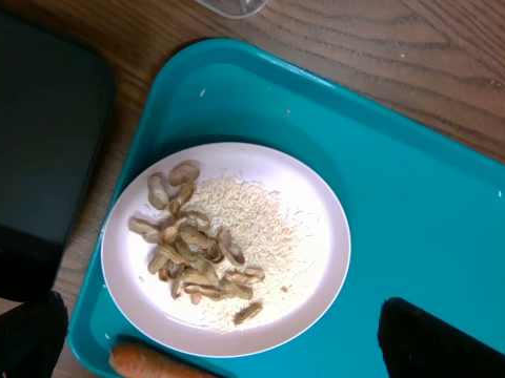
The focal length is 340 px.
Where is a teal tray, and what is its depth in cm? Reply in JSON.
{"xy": [452, 216], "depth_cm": 27.5}
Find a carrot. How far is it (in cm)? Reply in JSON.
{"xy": [137, 361], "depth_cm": 29.3}
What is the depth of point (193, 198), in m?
0.250
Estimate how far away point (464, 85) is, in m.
0.239
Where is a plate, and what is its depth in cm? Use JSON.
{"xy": [257, 163], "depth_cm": 24.6}
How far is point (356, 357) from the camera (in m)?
0.326
